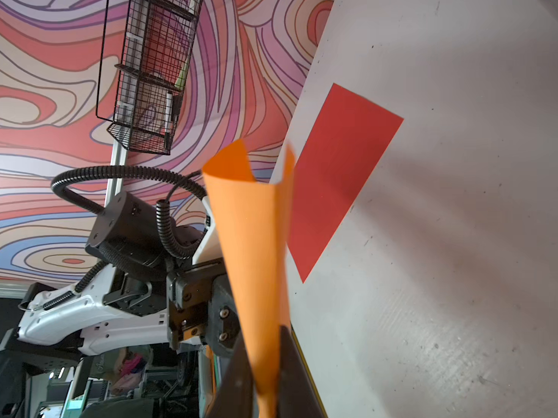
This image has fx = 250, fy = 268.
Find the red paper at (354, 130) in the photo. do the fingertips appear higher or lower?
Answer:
lower
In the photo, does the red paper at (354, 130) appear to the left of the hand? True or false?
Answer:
false
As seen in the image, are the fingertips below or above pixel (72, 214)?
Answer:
below
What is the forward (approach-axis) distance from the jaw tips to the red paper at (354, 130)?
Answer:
about 354mm
